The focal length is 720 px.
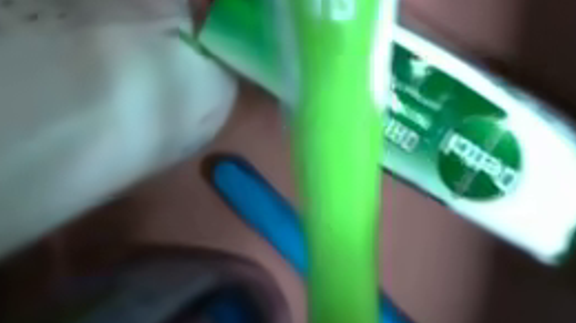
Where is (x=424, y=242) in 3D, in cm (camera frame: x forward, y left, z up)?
(20.3, -3.9, -2.3)

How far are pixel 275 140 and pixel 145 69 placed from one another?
0.066 m

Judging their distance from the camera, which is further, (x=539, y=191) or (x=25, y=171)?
(x=539, y=191)

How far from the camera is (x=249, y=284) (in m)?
0.212

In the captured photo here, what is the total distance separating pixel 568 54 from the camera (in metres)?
0.186

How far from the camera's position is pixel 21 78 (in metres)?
0.117

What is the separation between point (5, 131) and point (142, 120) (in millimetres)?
40

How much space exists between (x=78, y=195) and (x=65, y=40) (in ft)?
0.091

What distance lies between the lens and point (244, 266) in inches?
8.52

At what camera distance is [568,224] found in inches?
5.82

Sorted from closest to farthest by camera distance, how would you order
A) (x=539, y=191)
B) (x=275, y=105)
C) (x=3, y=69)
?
(x=3, y=69) < (x=539, y=191) < (x=275, y=105)

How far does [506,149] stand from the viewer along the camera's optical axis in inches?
5.84

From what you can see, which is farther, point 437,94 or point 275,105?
point 275,105

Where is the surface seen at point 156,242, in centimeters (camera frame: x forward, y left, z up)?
(22.2, 4.0, -2.5)

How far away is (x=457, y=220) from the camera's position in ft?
0.656

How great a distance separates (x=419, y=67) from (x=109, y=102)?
0.209 ft

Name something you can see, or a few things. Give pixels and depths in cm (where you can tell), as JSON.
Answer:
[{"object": "green toothbrush", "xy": [337, 105]}, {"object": "green soap packet", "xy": [484, 153], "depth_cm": 14.9}]

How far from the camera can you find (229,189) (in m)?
0.211
